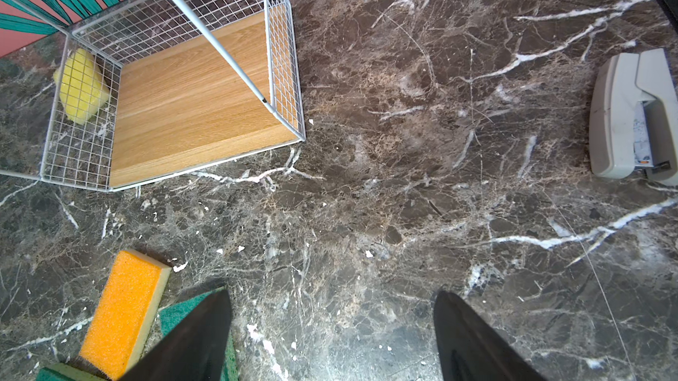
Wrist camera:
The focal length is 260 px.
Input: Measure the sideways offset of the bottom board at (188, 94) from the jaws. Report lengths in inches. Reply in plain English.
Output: The side offset from the fingertips to the bottom board at (188, 94) works out to 8.0 inches left.
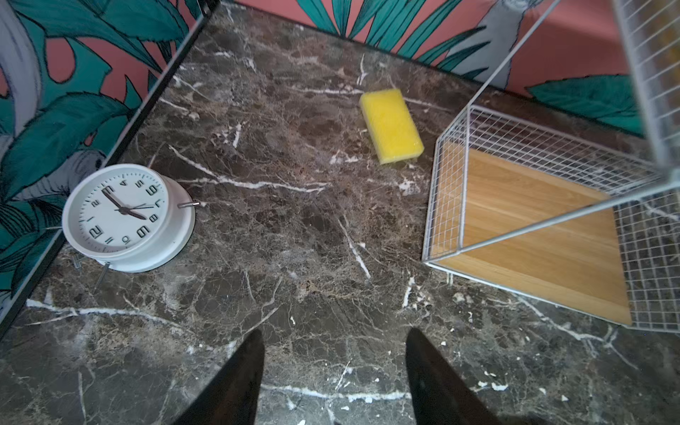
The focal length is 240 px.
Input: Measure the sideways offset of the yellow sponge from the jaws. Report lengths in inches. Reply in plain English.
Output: The side offset from the fingertips to the yellow sponge works out to 3.6 inches right.
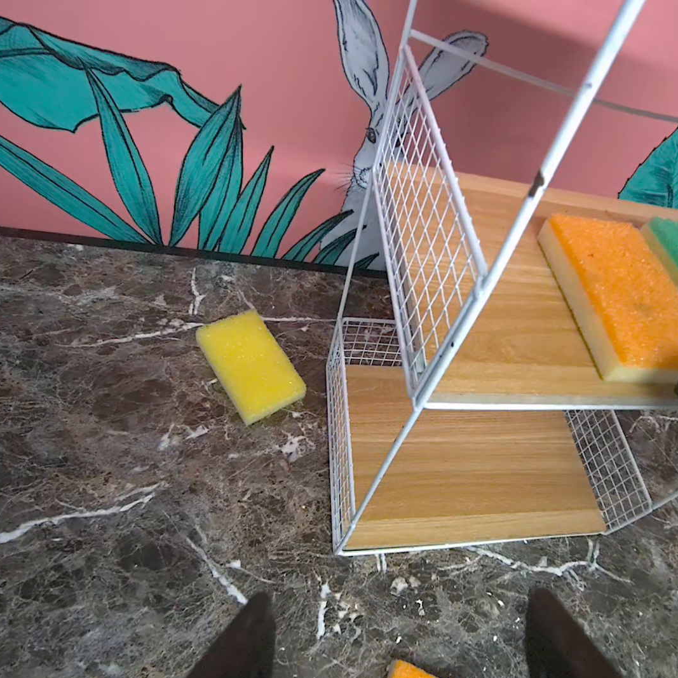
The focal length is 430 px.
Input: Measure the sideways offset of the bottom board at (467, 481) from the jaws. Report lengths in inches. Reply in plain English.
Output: The side offset from the fingertips to the bottom board works out to 2.9 inches right.
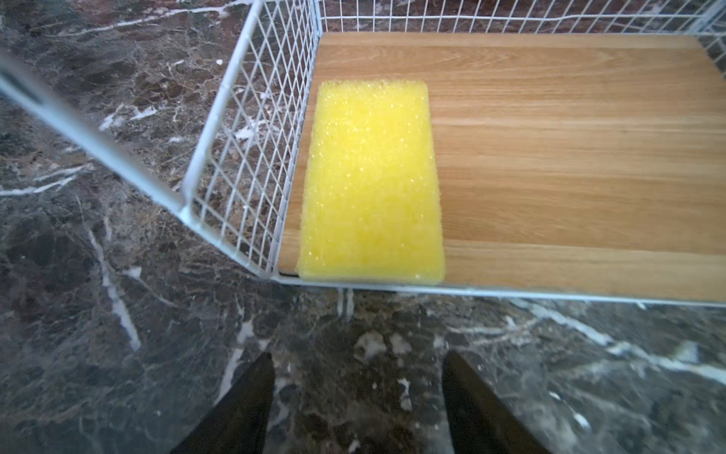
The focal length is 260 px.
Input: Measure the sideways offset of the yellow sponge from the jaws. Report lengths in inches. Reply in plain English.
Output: The side offset from the fingertips to the yellow sponge works out to 0.3 inches right.
